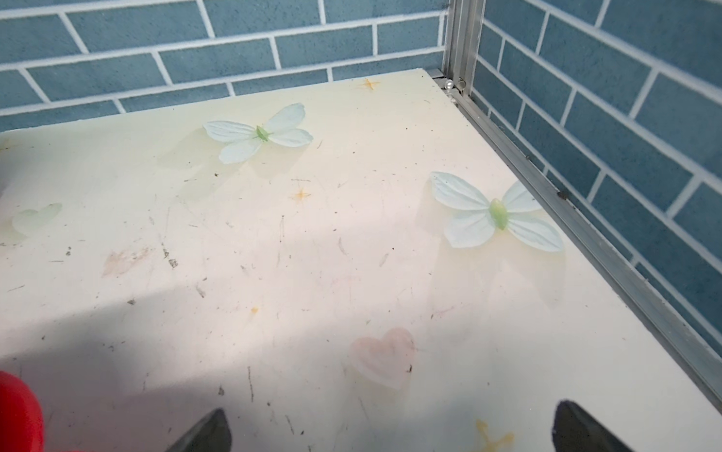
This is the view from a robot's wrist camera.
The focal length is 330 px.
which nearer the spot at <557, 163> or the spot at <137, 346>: spot at <137, 346>
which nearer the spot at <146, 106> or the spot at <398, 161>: spot at <398, 161>
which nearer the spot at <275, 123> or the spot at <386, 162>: spot at <386, 162>
